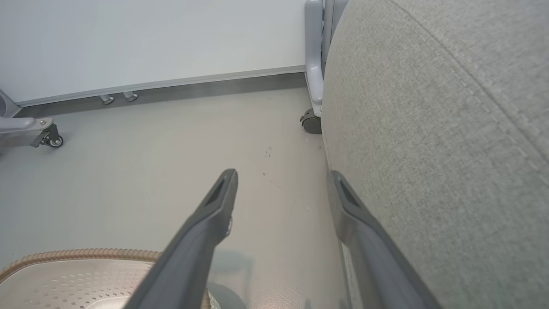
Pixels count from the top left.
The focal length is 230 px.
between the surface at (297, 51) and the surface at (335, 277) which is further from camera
the surface at (297, 51)
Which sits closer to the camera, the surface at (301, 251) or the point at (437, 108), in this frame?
the point at (437, 108)
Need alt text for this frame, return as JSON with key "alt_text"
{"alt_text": "Wrist camera view of two dark gripper fingers above a smooth grey floor, with a grey fabric-covered object on the right and part of a woven-rim basket at lower left."}
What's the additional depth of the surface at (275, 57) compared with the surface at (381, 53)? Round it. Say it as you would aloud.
forty-five centimetres
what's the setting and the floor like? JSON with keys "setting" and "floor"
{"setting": "indoors", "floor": "smooth, slightly shiny, grey"}
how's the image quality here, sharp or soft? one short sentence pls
The image is a bit soft, with fine detail slightly smeared.
